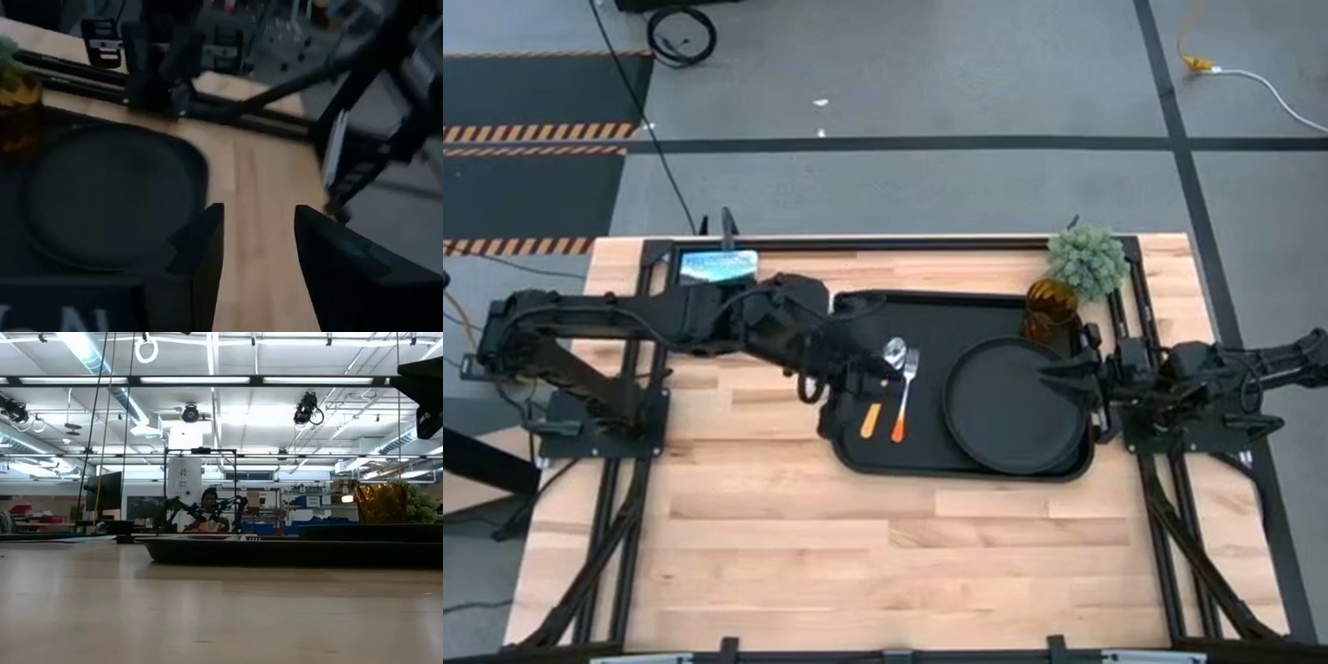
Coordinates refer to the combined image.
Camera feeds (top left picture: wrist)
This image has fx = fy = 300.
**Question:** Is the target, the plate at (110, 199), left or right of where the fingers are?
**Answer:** Left

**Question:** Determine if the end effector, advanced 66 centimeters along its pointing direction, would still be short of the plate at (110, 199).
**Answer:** No

